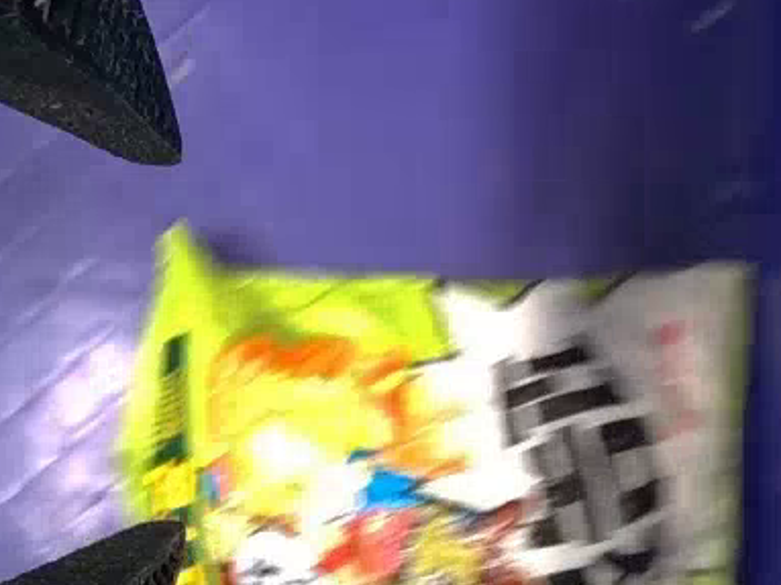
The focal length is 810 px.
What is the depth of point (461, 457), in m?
0.29
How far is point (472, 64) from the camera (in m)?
0.34
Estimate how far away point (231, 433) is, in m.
0.28
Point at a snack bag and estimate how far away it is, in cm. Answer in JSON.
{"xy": [459, 488], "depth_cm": 28.4}
